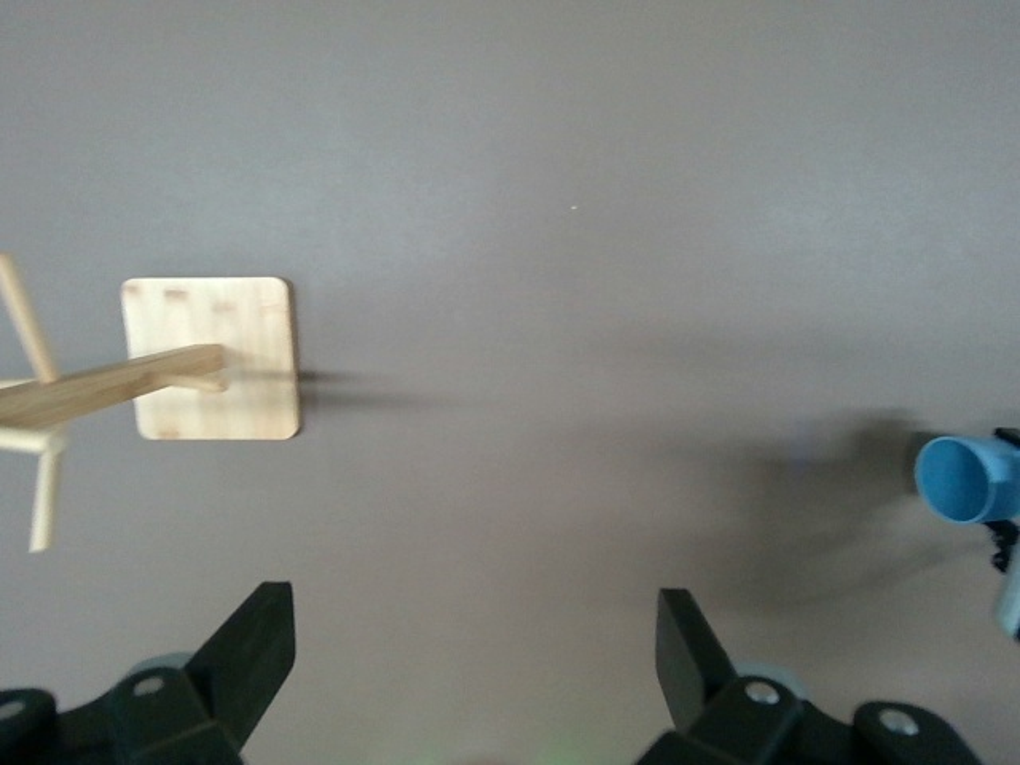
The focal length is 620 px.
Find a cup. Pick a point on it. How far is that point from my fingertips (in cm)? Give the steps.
Where the fingertips would meet: at (476, 622), depth: about 16.4 cm
Cup: at (965, 478), depth: about 55.5 cm
Ahead = object depth - fingertip depth = 55.5 - 16.4 = 39.1 cm
Right of the fingertips: about 41.9 cm
Down from the fingertips: about 1.9 cm
Straight-line distance = sqrt(ahead^2 + right^2 + down^2) = sqrt(39.1^2 + 41.9^2 + 1.9^2) = 57.3 cm
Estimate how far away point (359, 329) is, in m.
0.607
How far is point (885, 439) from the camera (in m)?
0.625
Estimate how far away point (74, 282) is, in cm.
59.9
